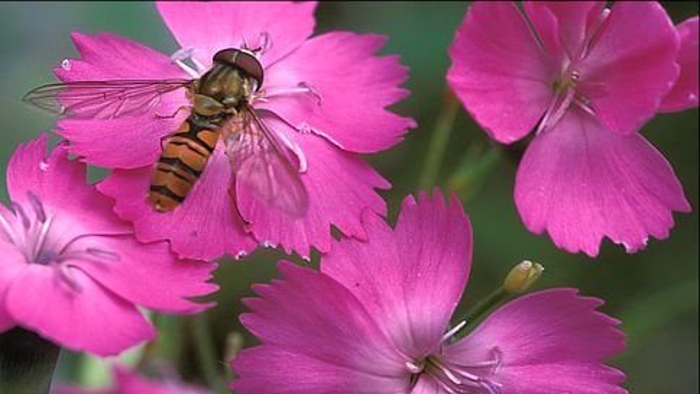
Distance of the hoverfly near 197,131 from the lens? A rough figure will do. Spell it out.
Twelve centimetres

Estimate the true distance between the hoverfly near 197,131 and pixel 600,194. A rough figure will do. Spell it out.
Three centimetres

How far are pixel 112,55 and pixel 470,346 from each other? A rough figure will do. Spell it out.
Three centimetres

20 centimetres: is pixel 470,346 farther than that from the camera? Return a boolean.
False

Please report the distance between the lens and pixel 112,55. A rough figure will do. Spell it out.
Thirteen centimetres

